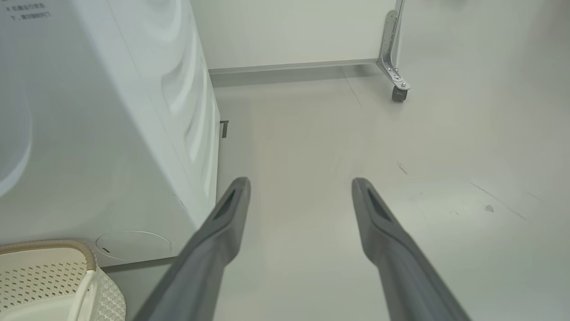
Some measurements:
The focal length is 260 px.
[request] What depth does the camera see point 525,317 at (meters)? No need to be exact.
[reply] 0.38 m
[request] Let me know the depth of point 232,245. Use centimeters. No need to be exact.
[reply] 8 cm
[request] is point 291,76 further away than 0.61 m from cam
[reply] yep
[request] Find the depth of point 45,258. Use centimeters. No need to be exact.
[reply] 36 cm
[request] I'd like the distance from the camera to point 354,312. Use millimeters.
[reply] 403 mm
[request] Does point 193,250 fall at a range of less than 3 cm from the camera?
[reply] nope
